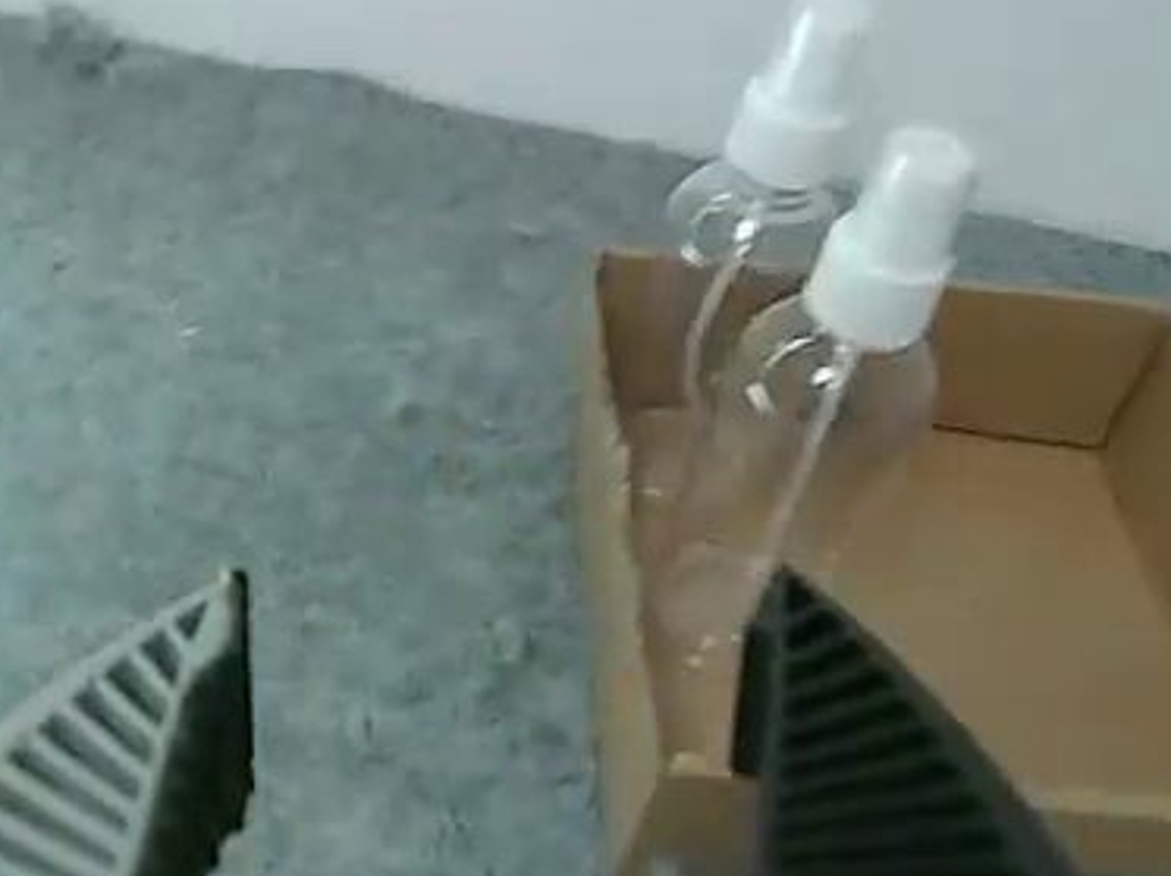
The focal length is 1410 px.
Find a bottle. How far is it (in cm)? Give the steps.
Position in the image: (827, 378)
Endpoints: (715, 367), (887, 479)
Apparent size = √((887 - 715)² + (479 - 367)²) = 205 px
Real size ≈ 4.5 cm
Distance from the camera = focal length · real size / apparent size = 1410 · 4.5 / 205 = 31.0 cm
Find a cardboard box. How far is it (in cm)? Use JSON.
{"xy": [1084, 566], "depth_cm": 38.4}
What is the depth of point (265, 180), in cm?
47.8
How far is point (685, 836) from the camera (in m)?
0.277
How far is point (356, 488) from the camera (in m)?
0.379
